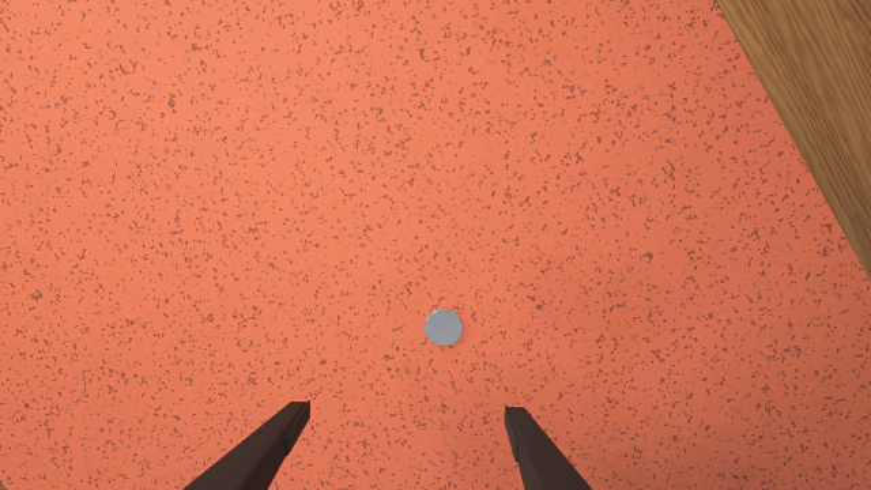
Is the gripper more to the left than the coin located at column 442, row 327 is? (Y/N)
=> Y
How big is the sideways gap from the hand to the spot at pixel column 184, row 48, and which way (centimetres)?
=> left: 13.6
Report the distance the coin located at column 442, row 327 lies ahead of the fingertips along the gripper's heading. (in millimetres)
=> 102
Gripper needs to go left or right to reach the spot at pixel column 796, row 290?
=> right
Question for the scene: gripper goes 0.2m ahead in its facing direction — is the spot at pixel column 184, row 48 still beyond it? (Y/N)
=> N
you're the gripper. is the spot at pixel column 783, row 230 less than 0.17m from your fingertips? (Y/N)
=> N
